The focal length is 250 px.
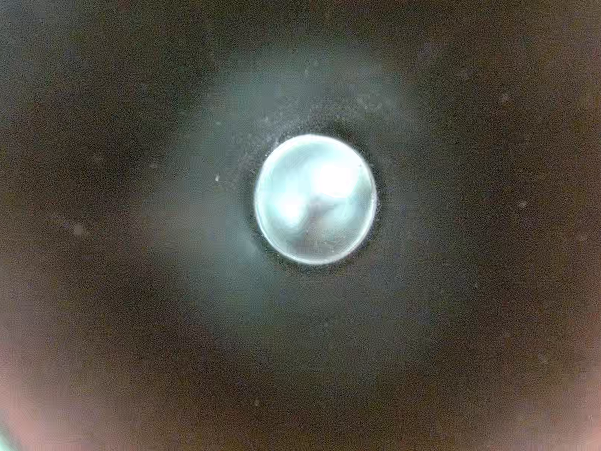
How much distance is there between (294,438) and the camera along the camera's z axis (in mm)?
60

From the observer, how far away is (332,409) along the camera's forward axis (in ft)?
0.219

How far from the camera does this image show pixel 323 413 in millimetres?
65

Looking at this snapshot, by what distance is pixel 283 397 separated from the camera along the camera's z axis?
5.8 centimetres
